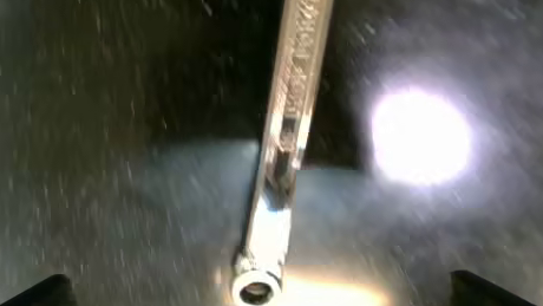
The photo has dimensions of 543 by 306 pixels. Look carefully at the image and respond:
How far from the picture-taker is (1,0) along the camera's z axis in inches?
4.42

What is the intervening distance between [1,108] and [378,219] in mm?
136

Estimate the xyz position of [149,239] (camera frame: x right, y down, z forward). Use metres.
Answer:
(-0.046, 0.033, 0.143)

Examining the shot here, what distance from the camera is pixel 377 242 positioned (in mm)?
142

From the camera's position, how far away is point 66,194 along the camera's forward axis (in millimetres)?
136

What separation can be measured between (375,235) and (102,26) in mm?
116

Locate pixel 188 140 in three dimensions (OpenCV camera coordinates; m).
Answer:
(-0.028, -0.004, 0.128)

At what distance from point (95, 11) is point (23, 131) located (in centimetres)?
5.0

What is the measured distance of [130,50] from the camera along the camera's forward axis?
0.117 meters

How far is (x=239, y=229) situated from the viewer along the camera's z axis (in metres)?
0.141

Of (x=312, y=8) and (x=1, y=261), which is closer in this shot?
(x=312, y=8)

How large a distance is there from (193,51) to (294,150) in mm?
45

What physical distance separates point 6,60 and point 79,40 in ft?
0.087

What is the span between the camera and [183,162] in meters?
0.131

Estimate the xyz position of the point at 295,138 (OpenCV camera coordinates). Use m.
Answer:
(0.008, -0.004, 0.123)

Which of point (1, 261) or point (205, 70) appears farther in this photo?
point (1, 261)

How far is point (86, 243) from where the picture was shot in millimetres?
144

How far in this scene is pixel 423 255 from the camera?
145mm

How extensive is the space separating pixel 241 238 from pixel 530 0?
0.117 metres

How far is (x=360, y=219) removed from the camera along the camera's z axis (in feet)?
0.455

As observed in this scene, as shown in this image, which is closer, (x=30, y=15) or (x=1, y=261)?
(x=30, y=15)
